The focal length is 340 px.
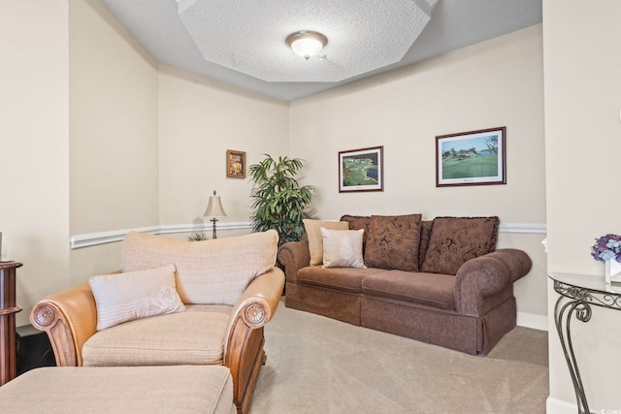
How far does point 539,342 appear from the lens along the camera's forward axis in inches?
103

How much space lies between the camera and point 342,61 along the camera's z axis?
319 centimetres

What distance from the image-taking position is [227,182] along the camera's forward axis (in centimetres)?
431

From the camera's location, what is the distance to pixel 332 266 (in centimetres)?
345

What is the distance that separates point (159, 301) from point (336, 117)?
3.28 m

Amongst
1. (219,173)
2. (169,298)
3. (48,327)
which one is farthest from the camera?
(219,173)

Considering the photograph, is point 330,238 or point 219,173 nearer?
point 330,238

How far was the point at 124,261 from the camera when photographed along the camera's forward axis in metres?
2.17

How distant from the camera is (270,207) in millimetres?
4074

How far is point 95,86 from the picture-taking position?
2.67m

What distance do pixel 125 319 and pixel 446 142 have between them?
3.18 metres

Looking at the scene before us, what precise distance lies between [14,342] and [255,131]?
3.45 m

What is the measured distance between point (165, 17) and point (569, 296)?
10.9 feet

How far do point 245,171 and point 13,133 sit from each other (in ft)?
8.33

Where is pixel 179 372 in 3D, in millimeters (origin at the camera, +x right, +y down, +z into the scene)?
(-505, 642, 1312)

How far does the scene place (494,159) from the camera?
3193 mm

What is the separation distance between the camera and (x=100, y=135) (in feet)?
8.94

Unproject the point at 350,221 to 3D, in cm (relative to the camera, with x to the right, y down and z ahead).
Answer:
(47, 17, 396)

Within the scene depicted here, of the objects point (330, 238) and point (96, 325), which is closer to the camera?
point (96, 325)

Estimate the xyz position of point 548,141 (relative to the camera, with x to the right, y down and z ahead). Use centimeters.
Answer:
(119, -33, 169)

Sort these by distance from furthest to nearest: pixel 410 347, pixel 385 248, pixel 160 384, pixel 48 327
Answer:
1. pixel 385 248
2. pixel 410 347
3. pixel 48 327
4. pixel 160 384

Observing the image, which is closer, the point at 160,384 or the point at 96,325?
the point at 160,384

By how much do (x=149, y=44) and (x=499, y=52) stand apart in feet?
10.9
